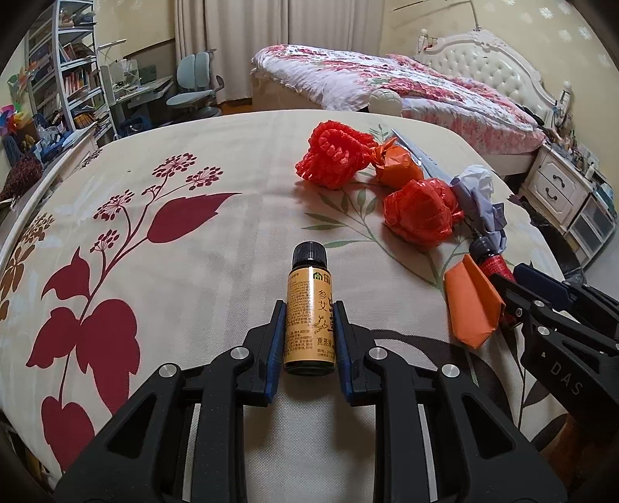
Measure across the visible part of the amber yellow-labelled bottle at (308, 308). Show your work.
True size: about 2.1 cm
Opposite edges: (286, 308), (332, 308)
Size in the image = 332 - 286 = 46 px
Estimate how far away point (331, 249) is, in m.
0.156
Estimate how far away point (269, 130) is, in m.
0.286
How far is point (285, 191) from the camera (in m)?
0.195
